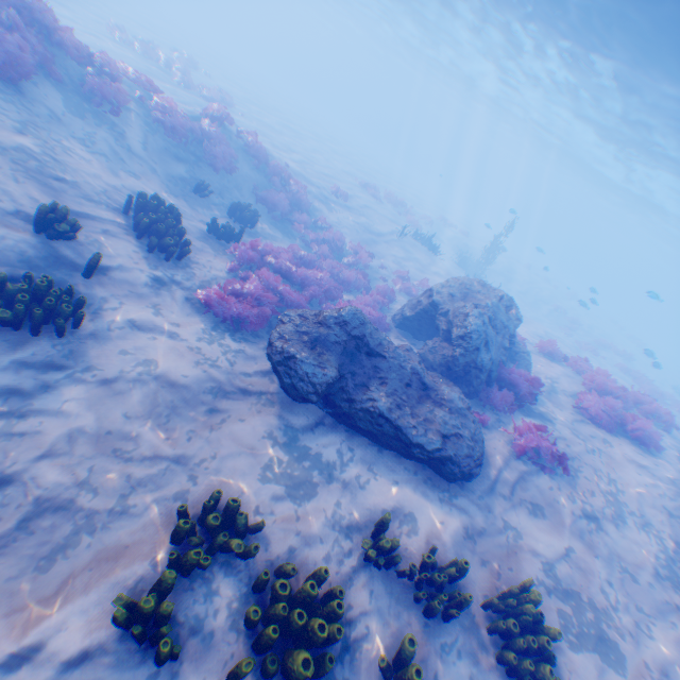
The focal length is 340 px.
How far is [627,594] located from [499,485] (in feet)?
8.75

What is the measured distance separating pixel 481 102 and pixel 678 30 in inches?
1602

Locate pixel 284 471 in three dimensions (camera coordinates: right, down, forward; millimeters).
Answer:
(-952, 2240, 5805)

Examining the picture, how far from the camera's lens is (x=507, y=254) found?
144ft

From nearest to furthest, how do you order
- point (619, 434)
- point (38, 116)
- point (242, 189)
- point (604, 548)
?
1. point (604, 548)
2. point (38, 116)
3. point (619, 434)
4. point (242, 189)

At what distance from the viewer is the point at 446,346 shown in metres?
9.66

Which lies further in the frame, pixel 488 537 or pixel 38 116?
pixel 38 116

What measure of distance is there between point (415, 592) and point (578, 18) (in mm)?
24693

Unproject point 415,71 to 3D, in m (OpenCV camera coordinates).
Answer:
(12.97, -45.81, 58.06)

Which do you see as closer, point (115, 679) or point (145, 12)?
point (115, 679)

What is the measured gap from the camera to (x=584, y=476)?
26.5 ft

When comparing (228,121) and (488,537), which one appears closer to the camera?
(488,537)

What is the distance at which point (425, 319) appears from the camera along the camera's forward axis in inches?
439

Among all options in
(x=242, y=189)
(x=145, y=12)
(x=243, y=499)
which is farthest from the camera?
(x=145, y=12)

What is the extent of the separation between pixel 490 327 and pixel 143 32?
37706 millimetres

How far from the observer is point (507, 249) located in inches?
1923

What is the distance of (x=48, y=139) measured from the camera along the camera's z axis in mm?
8203

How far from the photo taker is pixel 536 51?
22.5 meters

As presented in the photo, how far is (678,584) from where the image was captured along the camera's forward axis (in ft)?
22.4

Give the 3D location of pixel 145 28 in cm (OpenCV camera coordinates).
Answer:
(-1732, -2770, 3020)

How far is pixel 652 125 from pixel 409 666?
103 feet

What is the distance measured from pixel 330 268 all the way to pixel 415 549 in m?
10.5

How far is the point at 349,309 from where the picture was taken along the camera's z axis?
7.14 metres
